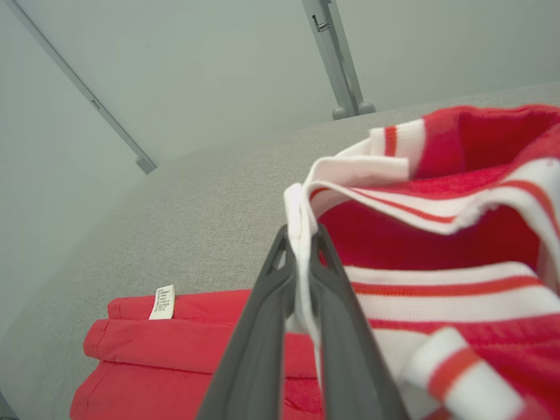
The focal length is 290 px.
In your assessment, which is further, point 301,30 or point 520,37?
point 301,30

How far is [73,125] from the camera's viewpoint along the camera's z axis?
39.28 inches

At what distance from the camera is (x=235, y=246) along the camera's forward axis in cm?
31.2

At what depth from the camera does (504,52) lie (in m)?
0.48

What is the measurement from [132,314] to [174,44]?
0.71m

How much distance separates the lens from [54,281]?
0.51 m

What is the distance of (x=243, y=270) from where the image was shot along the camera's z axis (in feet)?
0.92

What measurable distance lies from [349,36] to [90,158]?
3.174 feet

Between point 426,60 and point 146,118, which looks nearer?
point 426,60

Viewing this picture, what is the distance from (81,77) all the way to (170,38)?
0.45 metres

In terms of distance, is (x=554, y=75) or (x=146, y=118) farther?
(x=146, y=118)

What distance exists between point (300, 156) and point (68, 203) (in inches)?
37.91

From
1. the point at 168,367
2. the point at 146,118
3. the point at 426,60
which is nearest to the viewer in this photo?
the point at 168,367

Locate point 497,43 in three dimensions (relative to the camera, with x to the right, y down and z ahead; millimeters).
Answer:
(385, -295, 474)

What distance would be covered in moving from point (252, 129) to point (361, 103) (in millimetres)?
329

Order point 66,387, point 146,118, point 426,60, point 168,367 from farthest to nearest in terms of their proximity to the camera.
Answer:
point 146,118 → point 426,60 → point 66,387 → point 168,367

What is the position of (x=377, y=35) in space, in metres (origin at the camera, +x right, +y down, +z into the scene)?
(0.195, -0.347, 0.552)

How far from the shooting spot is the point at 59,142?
966 mm

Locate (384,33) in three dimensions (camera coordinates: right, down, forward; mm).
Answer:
(206, -346, 544)

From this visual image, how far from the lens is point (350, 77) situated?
0.64m

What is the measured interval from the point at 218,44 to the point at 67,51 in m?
0.57

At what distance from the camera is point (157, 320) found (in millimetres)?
264

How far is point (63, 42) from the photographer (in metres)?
0.88
